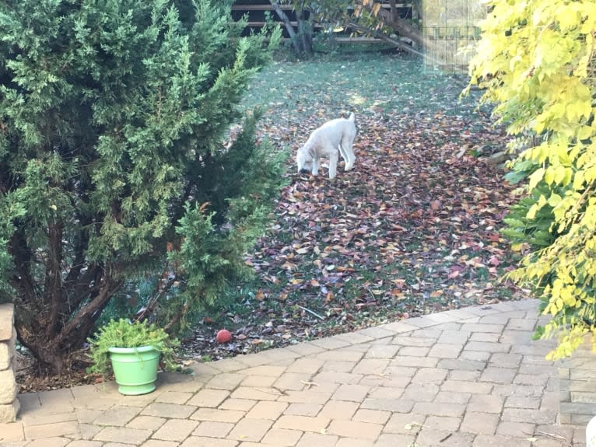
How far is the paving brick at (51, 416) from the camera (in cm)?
386.9
